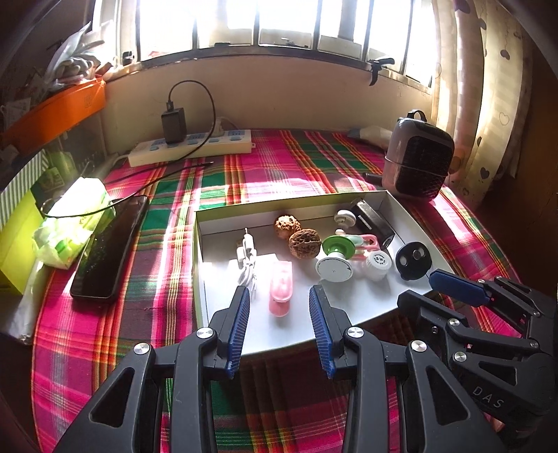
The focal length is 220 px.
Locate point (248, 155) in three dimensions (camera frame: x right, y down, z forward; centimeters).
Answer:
(-5.6, -15.0, 37.6)

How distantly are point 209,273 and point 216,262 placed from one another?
1.5 cm

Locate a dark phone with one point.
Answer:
[108,247]

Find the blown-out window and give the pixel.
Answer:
(279, 21)

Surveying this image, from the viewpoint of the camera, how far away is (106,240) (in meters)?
0.202

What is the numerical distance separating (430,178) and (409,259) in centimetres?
17.0

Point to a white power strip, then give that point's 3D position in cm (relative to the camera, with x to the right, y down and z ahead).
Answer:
(226, 147), at (-9.6, -16.4, 36.6)

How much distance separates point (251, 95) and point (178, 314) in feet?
1.567

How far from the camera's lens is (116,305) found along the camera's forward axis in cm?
16.1

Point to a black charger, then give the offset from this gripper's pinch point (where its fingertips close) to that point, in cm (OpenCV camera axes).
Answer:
(173, 125), offset (-20.0, -24.6, 20.2)

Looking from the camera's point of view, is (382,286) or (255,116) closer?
(382,286)

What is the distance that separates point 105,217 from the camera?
236 mm

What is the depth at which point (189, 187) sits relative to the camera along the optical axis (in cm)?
29.7

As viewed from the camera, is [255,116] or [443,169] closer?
[443,169]

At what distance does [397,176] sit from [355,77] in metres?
0.345

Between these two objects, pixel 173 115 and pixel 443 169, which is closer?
pixel 443 169

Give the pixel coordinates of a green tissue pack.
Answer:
(74, 223)

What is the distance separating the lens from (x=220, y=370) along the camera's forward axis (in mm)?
65

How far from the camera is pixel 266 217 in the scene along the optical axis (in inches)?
9.39

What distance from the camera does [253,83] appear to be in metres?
0.404

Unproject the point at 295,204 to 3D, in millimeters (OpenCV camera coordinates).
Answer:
(19, -35, 236)

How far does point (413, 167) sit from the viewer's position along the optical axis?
0.871 ft

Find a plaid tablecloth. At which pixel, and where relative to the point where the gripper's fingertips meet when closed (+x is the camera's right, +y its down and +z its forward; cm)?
(279, 174), offset (0.1, -13.2, 19.4)
